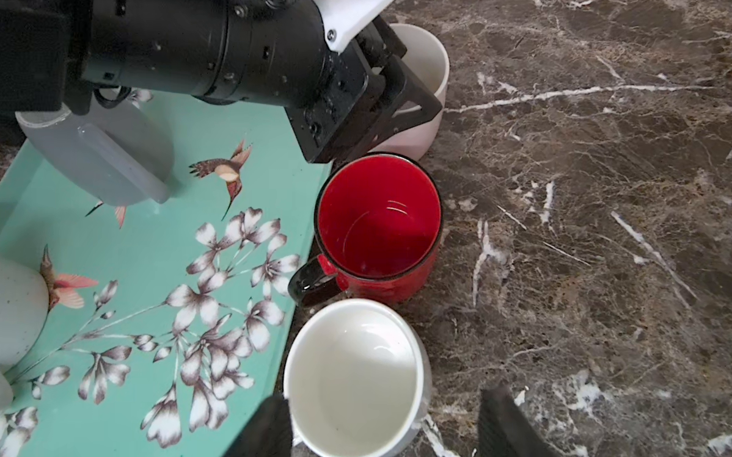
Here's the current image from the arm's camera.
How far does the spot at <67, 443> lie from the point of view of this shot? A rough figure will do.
330mm
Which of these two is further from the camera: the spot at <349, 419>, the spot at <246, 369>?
the spot at <246, 369>
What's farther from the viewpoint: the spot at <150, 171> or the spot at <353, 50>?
the spot at <150, 171>
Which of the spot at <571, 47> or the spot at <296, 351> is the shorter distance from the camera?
the spot at <296, 351>
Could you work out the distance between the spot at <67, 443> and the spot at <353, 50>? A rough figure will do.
339mm
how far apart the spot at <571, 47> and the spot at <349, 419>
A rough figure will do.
395mm
